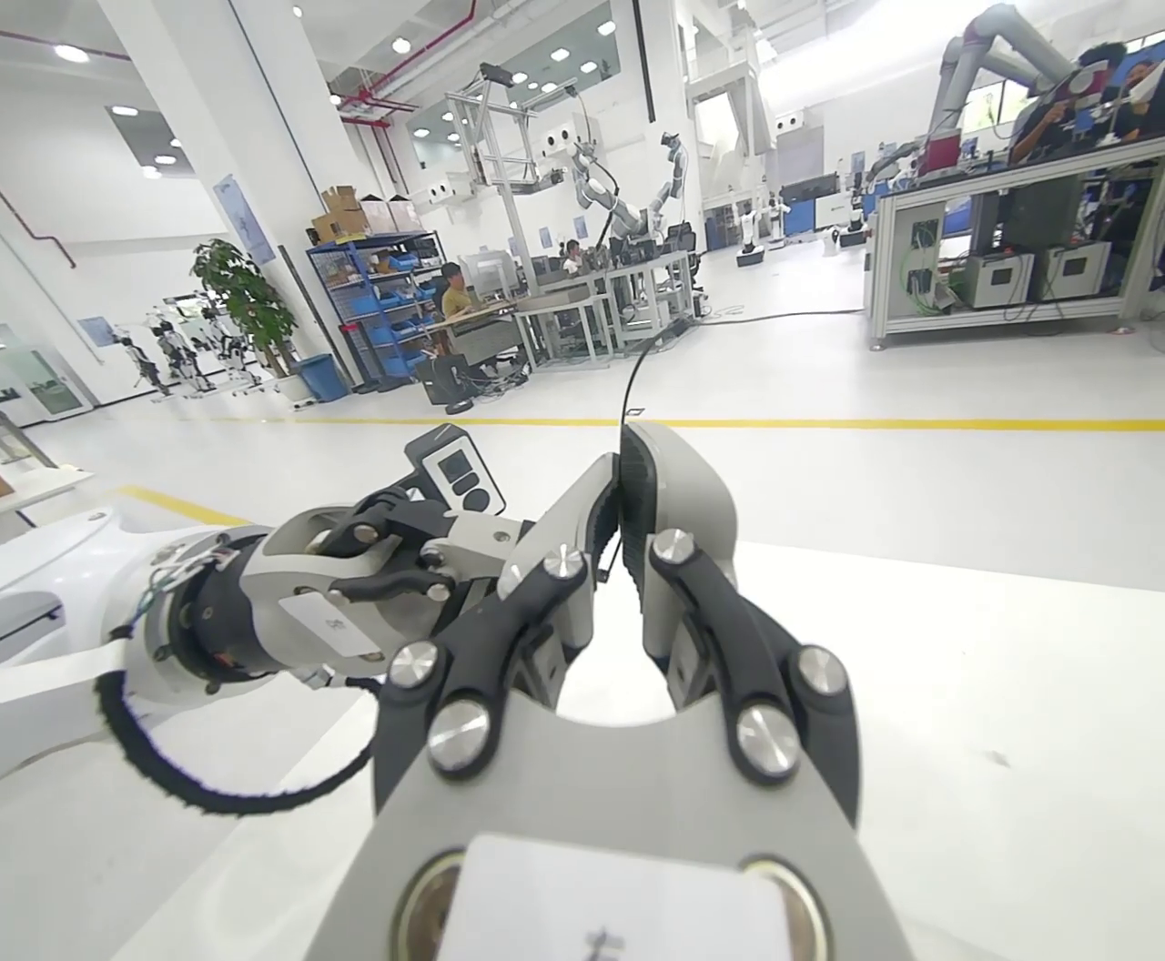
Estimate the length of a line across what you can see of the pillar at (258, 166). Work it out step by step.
True span ~ 142.0 cm
Endpoints: (211, 194), (340, 121)
Span in the image = sqrt((340 - 211)**2 + (194 - 121)**2) = 148 px
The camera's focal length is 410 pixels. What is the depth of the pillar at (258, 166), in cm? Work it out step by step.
Distance from the camera = focal length * true span / span in the image = 410 * 142.0 / 148 = 393.4 cm
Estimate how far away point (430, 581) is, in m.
0.15
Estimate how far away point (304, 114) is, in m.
3.94
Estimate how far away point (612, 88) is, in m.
5.22
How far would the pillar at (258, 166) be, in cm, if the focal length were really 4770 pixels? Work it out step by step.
Distance from the camera = focal length * true span / span in the image = 4770 * 142.0 / 148 = 4576.6 cm
